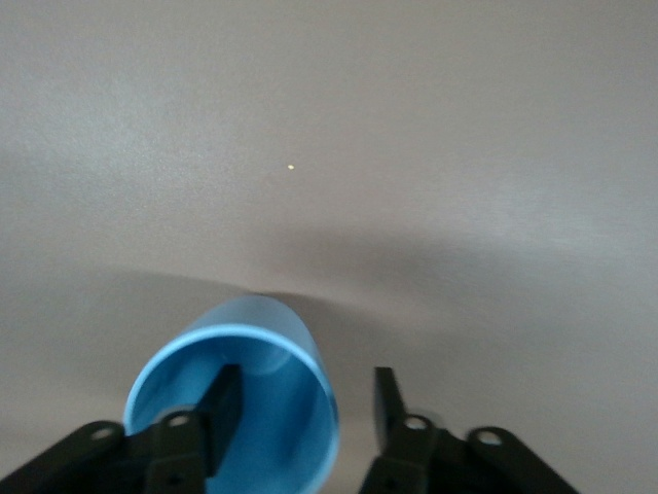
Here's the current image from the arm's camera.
Query: depth of point 22,120
Result: 9 inches
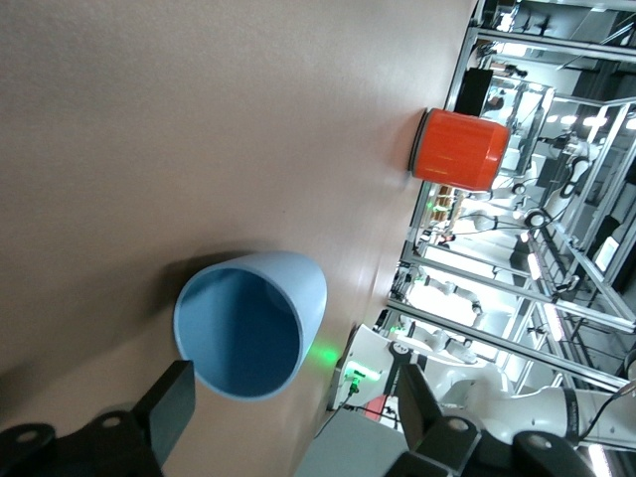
Query: depth of point 2,234
Result: 5 inches
